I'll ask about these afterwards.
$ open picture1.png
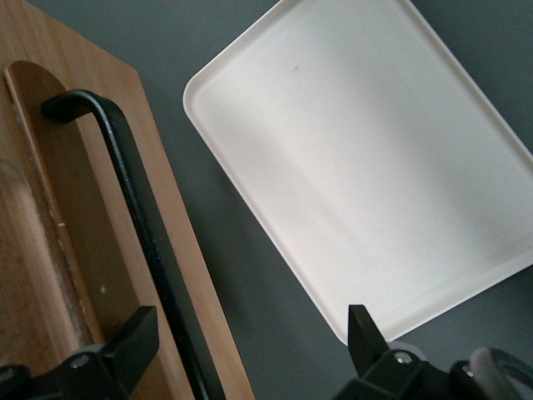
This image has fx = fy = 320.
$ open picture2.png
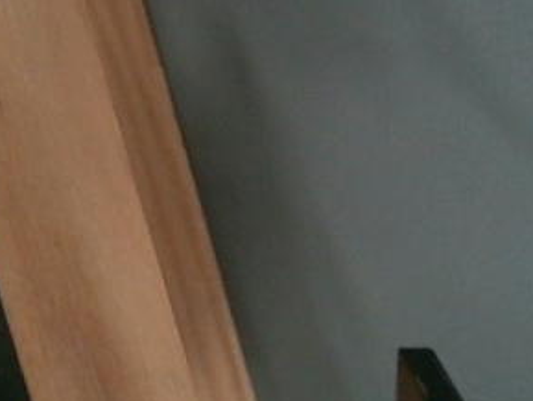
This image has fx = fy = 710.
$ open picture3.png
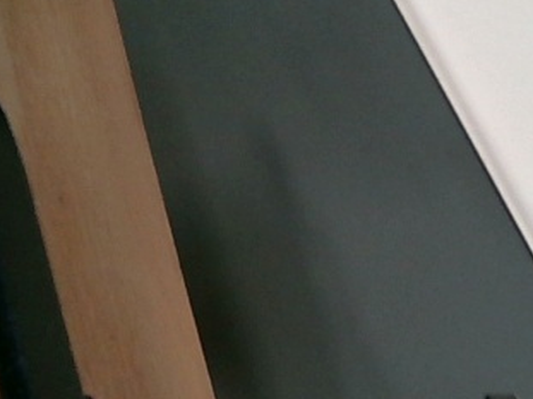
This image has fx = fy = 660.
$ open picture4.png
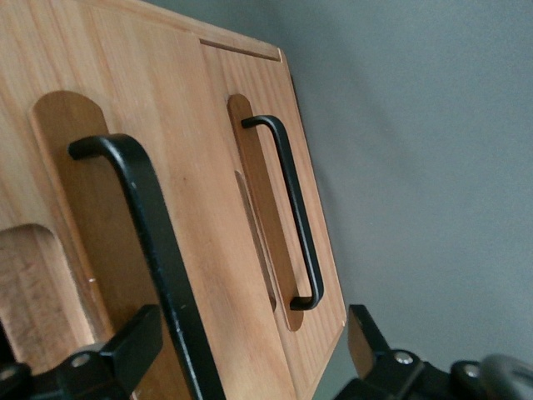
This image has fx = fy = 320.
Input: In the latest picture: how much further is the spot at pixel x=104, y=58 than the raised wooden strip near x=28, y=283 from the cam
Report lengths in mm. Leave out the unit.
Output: 32
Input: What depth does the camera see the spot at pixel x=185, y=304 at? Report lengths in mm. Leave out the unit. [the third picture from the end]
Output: 391
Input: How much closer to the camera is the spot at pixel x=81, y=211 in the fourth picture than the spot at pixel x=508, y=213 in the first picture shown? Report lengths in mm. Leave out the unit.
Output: 212
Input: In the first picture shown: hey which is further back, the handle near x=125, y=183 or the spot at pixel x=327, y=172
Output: spot at pixel x=327, y=172
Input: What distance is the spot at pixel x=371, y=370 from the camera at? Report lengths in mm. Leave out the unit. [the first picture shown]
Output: 90
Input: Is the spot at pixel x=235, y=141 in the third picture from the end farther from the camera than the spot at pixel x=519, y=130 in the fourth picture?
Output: yes
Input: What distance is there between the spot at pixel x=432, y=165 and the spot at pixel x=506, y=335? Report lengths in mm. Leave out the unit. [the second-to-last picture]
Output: 100
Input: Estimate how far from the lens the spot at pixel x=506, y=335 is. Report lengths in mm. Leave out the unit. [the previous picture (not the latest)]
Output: 350
